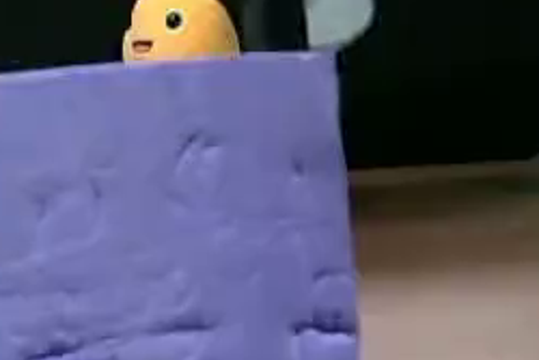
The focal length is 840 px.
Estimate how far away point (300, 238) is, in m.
0.10
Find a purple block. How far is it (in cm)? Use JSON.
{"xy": [102, 283], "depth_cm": 9.7}
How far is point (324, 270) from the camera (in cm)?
10.0
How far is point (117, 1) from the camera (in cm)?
125.5
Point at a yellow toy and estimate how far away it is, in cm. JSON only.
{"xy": [182, 20], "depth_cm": 80.0}
